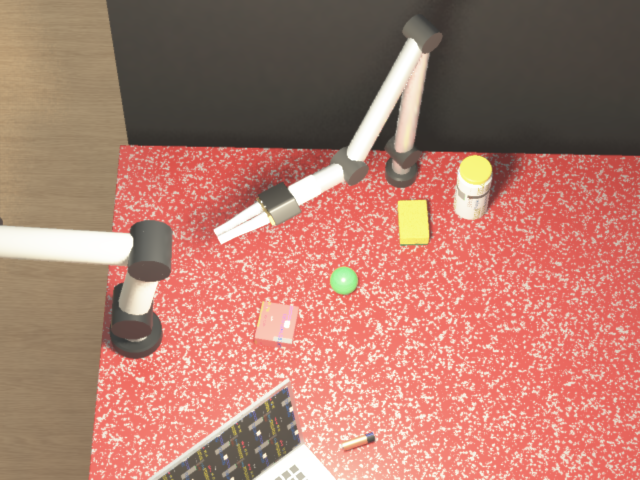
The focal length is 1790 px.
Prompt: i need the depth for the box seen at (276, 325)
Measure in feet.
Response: 11.7 feet.

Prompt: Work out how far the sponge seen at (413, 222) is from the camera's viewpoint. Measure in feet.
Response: 12.0 feet.

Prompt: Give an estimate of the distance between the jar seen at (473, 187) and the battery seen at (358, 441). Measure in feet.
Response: 1.9 feet.

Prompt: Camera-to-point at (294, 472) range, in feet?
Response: 11.2 feet.

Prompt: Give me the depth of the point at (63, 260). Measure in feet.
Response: 10.8 feet.

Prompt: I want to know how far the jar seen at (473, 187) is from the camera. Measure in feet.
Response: 11.8 feet.

